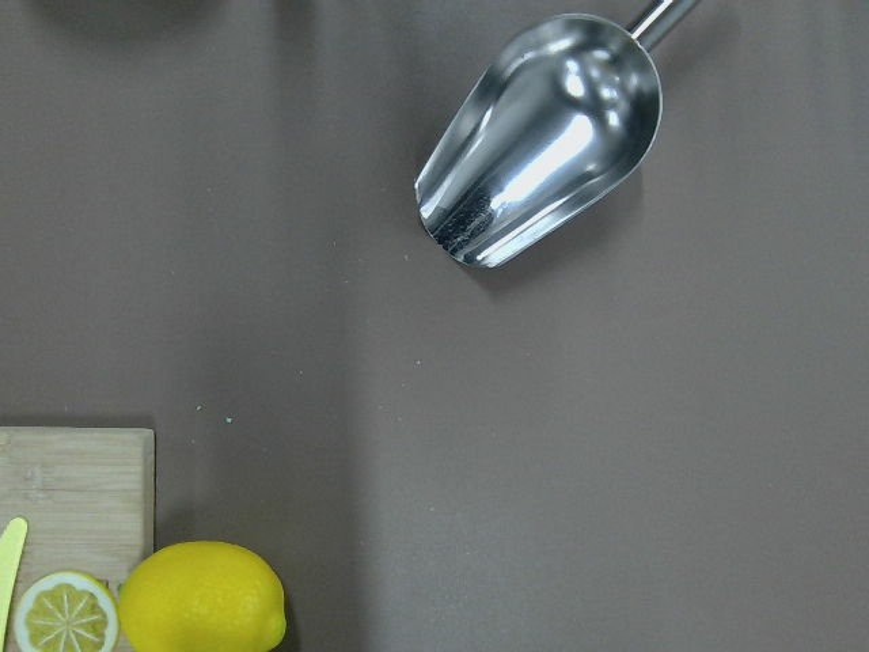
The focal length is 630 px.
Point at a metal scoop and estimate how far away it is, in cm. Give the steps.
Position in the image: (557, 122)
Edges: (501, 54), (624, 177)
Apparent size = √((624 - 501)² + (177 - 54)²) = 174 px
Real size ≈ 9.5 cm
Depth = focal length × real size / apparent size = 630 × 9.5 / 174 = 34.4 cm
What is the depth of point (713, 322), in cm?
37.1
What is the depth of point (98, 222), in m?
0.382
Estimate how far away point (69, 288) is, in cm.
38.1
